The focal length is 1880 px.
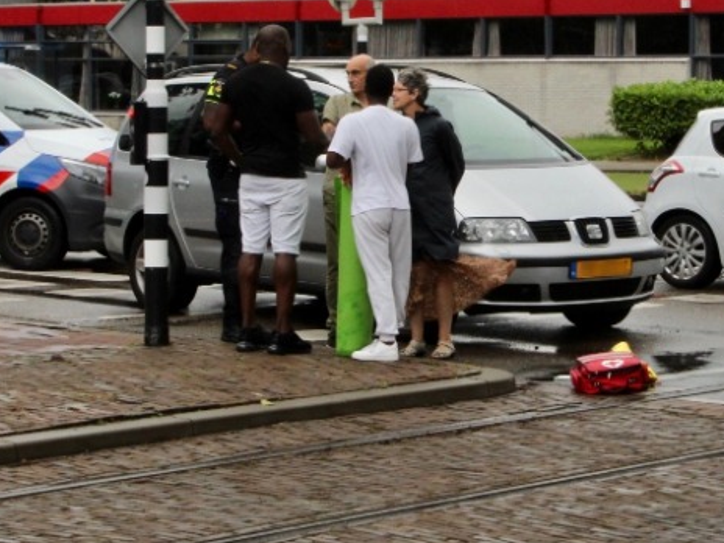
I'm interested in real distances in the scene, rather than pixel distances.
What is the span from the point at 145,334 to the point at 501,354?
7.53ft

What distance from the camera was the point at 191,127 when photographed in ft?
46.6

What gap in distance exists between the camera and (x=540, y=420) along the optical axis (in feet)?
32.0

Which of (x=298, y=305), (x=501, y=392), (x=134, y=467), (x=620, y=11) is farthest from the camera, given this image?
(x=620, y=11)

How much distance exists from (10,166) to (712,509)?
37.0 ft

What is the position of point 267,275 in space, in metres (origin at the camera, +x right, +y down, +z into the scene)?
(-0.67, 0.03, 13.56)

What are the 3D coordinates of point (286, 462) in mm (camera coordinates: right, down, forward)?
(-340, 866, 8631)

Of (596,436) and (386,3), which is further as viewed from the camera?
(386,3)

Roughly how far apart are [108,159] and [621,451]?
8659 millimetres

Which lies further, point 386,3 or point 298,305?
point 386,3

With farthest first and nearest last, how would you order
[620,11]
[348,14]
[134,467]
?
[620,11] > [348,14] > [134,467]

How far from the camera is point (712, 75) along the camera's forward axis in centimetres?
4386

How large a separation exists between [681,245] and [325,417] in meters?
6.93

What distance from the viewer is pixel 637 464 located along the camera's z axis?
844 centimetres

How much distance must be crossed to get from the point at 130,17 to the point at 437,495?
5.29m

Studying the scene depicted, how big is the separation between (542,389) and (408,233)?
1.24 meters

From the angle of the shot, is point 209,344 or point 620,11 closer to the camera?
point 209,344

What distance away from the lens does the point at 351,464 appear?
8550 millimetres

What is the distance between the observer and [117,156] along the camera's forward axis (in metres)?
14.8

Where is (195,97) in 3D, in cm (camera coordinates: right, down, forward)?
(-126, -132, 1441)

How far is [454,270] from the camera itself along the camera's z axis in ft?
38.0

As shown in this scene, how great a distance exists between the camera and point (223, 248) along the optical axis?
11665 millimetres

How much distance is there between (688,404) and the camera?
10.1 m
